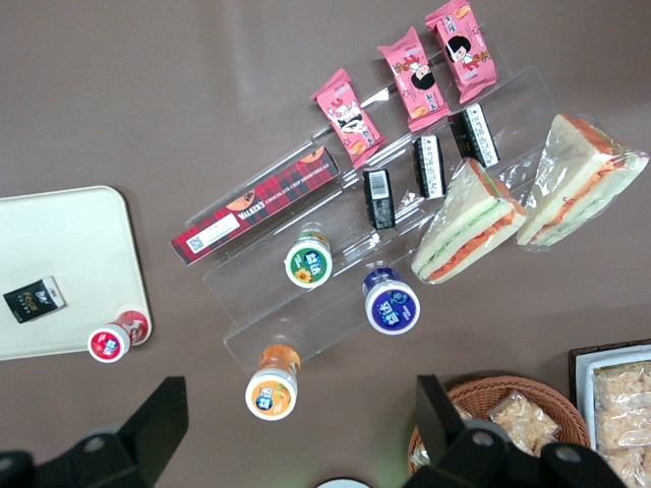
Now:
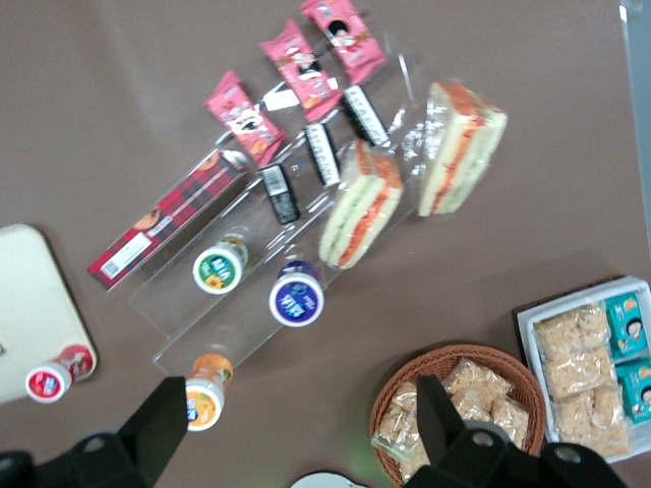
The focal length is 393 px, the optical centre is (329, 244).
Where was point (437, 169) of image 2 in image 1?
[554, 201]
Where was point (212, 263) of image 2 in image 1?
[305, 257]
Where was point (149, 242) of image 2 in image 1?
[237, 224]
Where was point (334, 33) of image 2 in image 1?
[454, 48]
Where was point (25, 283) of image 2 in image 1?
[99, 242]
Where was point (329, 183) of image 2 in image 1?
[431, 196]
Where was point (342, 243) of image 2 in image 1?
[441, 259]
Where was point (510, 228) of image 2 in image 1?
[584, 268]
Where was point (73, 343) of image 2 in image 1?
[133, 308]
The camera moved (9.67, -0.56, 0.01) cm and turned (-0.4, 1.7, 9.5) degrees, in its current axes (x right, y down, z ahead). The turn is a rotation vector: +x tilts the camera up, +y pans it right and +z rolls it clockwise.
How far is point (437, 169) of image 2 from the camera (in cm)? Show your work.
Match in image 1: (554, 201)
Lens distortion: small
With the camera's turn undone = (554, 201) rotated by (0.4, -1.7, -9.5) degrees = (529, 164)
Parallax in x = 529 - 437 = 92 px
Pixels from centre = 529 - 329 = 200 px
Depth = (focal length × move right - pixels from centre × move ahead) / parallax = (393 × 9.67 - 200 × 0.01) / 92 = (3800.31 - 2) / 92 = 3798.31 / 92 = 41.3 cm
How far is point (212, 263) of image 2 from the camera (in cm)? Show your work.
Match in image 1: (305, 257)
Lens distortion: small
With the camera's turn undone = (305, 257) rotated by (0.4, -1.7, -9.5) degrees = (296, 259)
Parallax in x = 296 - 212 = 84 px
Pixels from centre = 296 - 329 = -33 px
Depth = (focal length × move right - pixels from centre × move ahead) / parallax = (393 × 9.67 - (-33) × 0.01) / 84 = (3800.31 - (-0.33)) / 84 = 3800.64 / 84 = 45.2 cm
